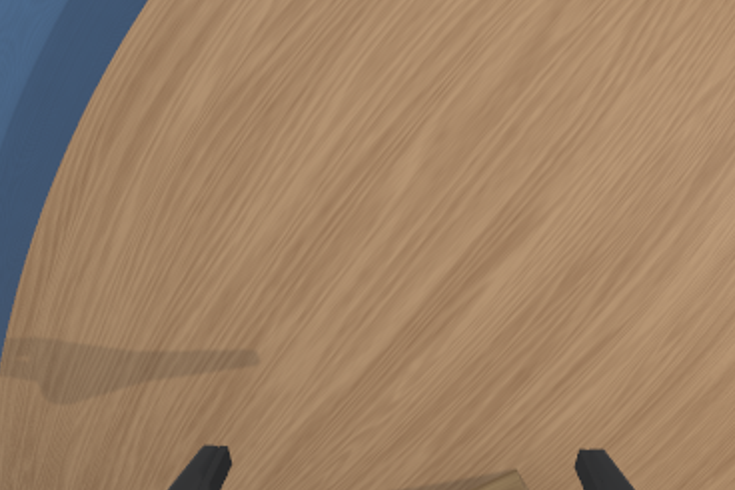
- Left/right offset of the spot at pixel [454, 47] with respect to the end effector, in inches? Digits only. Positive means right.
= 0.8
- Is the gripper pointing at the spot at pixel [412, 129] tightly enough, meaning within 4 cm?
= No.
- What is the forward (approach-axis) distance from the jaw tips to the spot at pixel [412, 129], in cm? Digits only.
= 9.2
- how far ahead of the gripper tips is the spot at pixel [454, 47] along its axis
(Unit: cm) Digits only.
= 9.3
